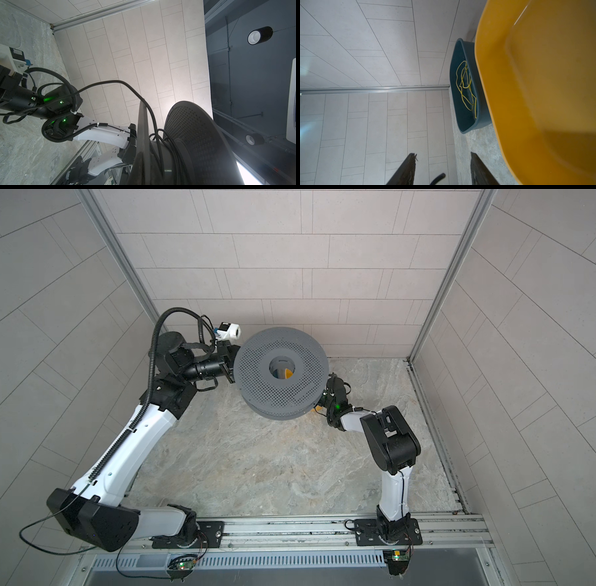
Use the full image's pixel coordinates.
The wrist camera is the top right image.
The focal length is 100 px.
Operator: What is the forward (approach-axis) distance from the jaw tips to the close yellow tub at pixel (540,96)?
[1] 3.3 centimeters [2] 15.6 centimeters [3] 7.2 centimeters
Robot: [3] 7.2 centimeters
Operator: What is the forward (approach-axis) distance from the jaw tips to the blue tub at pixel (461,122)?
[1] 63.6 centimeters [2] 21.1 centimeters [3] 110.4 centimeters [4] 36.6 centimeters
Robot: [2] 21.1 centimeters
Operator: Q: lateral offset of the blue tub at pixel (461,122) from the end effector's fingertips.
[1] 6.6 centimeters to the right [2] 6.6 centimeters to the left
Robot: [1] 6.6 centimeters to the right
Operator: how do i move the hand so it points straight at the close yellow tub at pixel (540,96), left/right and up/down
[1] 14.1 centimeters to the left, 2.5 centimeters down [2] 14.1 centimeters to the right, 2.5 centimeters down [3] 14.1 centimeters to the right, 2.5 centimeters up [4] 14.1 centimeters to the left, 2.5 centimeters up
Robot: [3] 14.1 centimeters to the right, 2.5 centimeters up
